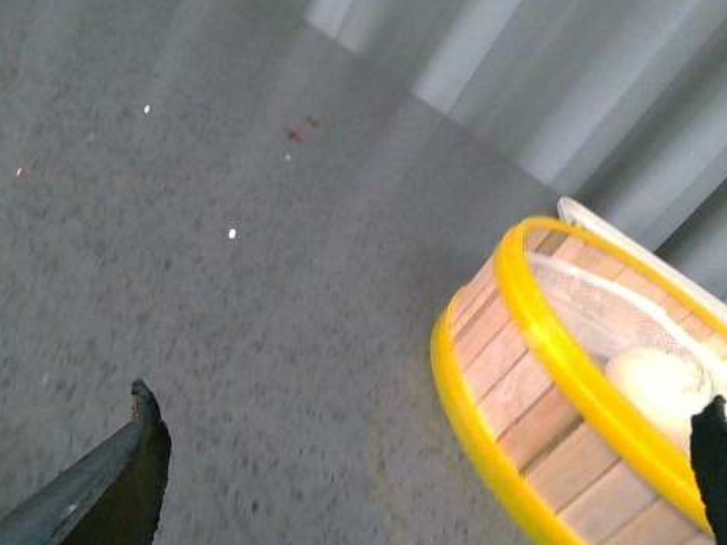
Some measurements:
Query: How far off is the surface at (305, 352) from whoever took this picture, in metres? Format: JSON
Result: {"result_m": 0.255}
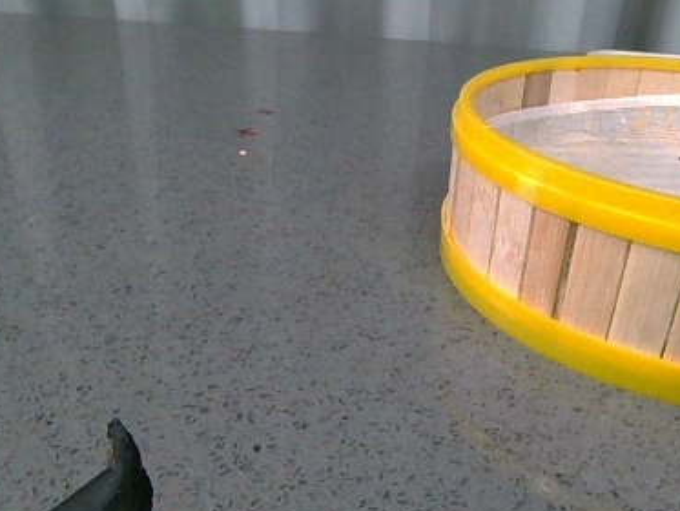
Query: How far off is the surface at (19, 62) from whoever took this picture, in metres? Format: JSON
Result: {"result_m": 0.644}
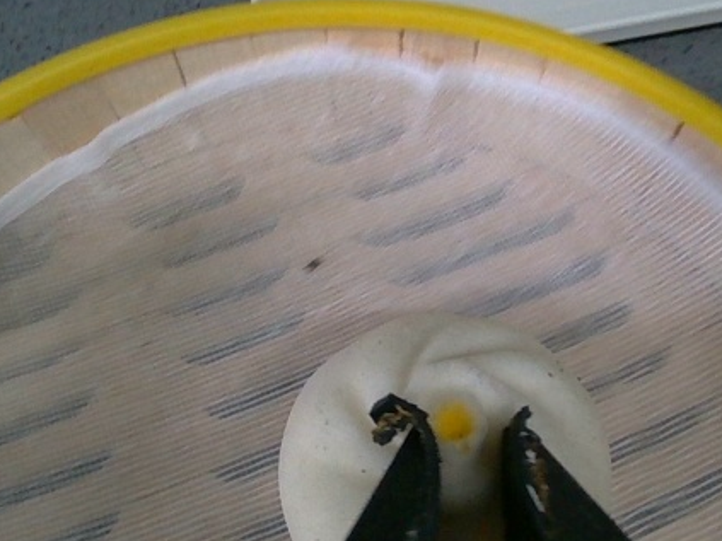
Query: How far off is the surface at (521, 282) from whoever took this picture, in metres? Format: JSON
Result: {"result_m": 0.158}
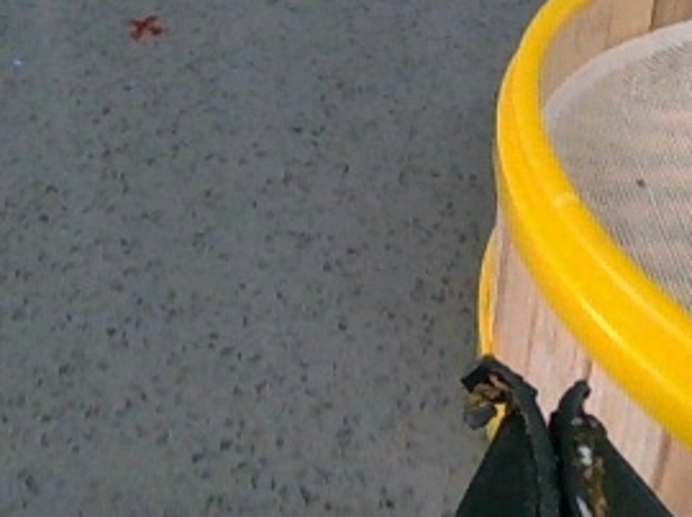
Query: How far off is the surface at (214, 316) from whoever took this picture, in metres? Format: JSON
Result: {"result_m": 0.237}
